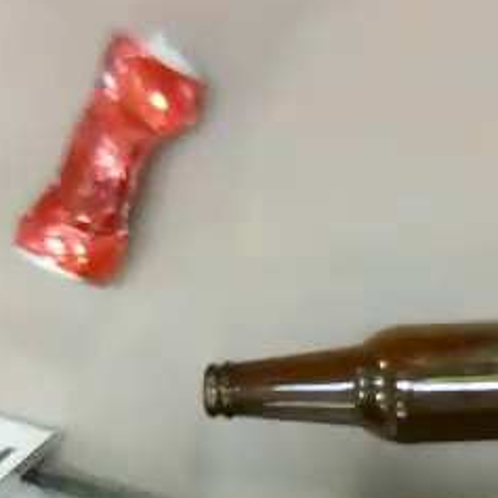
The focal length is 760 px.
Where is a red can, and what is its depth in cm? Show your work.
Location: (148, 91)
Edge pixels: (58, 272), (171, 46)
Size in the image = √((171 − 58)² + (272 − 46)²) = 253 px
True size ≈ 12.2 cm
Depth = focal length × true size / size in the image = 760 × 12.2 / 253 = 36.6 cm
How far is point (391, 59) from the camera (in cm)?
37.3
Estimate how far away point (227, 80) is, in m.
0.39
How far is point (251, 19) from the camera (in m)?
0.38
